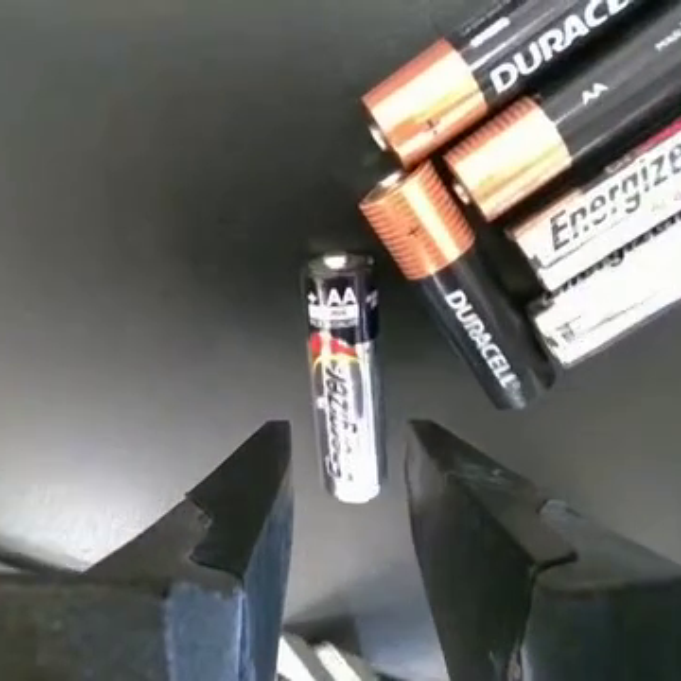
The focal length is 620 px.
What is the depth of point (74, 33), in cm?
10.8
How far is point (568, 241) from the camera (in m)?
0.103
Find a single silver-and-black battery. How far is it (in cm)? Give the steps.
Location: (339, 386)
Opposite edges: (338, 251), (353, 503)
Size in pixels = √((353 - 338)² + (503 - 251)²) = 252 px
Actual size ≈ 5.2 cm
Depth = focal length · actual size / size in pixels = 620 · 5.2 / 252 = 12.8 cm
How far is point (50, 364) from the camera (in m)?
0.137
